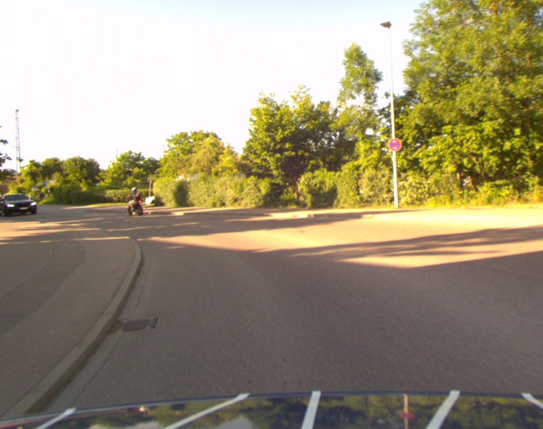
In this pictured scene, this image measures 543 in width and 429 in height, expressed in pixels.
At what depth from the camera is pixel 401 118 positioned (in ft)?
57.9

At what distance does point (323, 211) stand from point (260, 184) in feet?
24.5

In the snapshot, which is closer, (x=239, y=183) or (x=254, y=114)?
(x=254, y=114)

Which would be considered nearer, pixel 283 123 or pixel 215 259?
pixel 215 259

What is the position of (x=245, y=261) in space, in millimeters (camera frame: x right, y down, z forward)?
(-474, 1016, 9255)

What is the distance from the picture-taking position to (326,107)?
22748 mm

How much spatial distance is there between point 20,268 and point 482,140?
16.2 m

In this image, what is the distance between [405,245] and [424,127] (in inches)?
433

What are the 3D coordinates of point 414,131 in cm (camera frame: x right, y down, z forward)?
(681, -388, 1835)

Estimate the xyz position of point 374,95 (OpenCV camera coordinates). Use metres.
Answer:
(5.06, -5.73, 18.97)

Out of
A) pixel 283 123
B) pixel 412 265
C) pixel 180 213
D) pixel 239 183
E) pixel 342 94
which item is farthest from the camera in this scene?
pixel 239 183

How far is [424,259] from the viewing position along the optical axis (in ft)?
26.0

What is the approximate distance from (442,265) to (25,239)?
540 inches

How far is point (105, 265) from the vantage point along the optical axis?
9570 mm

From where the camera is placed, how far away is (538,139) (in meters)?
14.4

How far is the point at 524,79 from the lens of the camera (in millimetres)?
13082

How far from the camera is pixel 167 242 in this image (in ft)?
44.6

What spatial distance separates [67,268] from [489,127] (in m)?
15.0

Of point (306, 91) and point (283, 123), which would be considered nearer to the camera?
point (283, 123)

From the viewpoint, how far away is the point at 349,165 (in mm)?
20802

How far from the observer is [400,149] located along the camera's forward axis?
1828cm

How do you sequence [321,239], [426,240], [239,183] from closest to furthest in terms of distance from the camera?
1. [426,240]
2. [321,239]
3. [239,183]

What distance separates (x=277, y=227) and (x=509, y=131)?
973 centimetres
